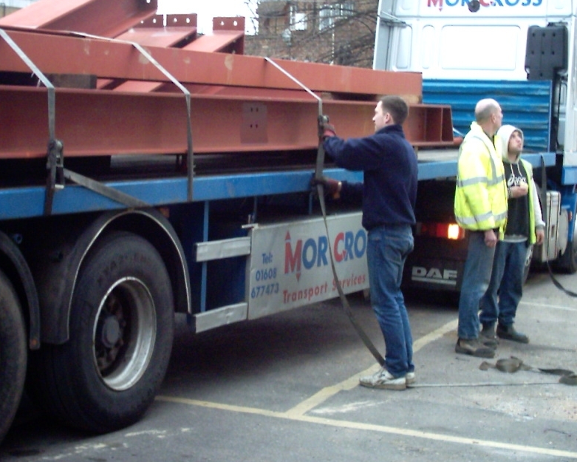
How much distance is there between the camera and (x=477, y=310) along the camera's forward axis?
819 cm

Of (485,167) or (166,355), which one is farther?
(485,167)

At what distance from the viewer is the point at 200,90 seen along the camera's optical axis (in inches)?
261

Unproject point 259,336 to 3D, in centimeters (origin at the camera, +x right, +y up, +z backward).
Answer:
(-24, -86, -858)

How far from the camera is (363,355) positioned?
7.96 metres

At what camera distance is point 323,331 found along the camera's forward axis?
8.83m

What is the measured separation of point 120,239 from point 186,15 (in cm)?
272

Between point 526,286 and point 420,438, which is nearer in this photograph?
point 420,438

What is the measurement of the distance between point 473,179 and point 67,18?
10.7 ft

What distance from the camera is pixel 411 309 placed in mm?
10153

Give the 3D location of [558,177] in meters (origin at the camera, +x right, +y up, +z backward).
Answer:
(2.98, 0.59, -11.61)

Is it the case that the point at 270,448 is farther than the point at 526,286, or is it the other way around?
the point at 526,286

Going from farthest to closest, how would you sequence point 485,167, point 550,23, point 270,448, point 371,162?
1. point 550,23
2. point 485,167
3. point 371,162
4. point 270,448

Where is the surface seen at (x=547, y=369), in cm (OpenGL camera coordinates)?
(185, -100, -759)

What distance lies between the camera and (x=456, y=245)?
9.55 m

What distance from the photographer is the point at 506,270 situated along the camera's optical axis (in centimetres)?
885

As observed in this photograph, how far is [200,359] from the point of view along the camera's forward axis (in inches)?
302

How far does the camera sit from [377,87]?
7974 millimetres

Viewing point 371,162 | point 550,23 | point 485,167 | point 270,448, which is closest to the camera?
point 270,448

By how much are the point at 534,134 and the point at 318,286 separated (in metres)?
4.65

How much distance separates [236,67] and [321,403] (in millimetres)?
2126

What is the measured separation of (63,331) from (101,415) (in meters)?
0.60

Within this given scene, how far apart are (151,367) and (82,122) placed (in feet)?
5.12
